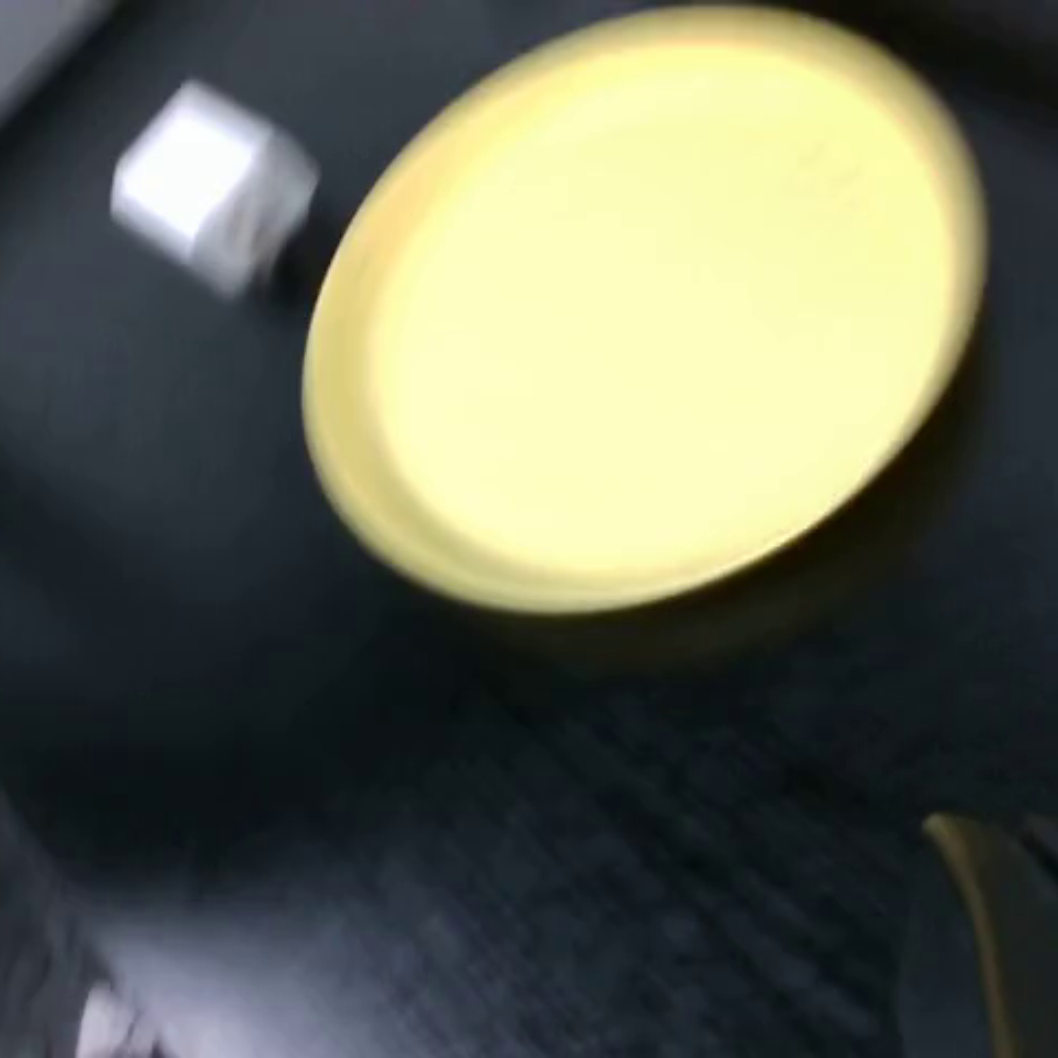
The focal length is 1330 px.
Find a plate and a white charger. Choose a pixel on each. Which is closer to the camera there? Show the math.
Plate: pixel (644, 298), depth ≈ 38.5 cm
White charger: pixel (210, 184), depth ≈ 43.8 cm
Depths: 38.5 < 43.8
Answer: plate
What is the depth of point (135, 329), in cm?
46.8
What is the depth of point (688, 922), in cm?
31.3
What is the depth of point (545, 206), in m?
0.411
